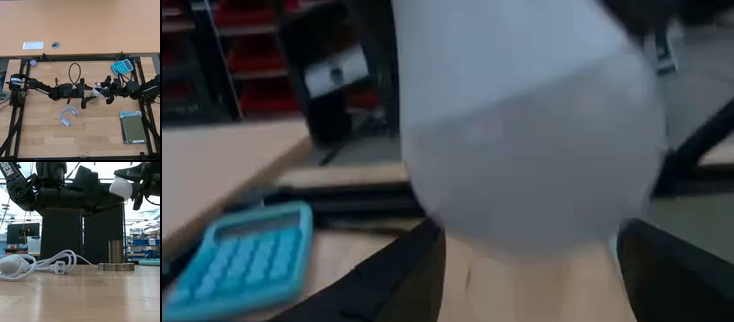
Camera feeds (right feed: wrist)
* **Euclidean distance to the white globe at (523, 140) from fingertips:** 35 mm
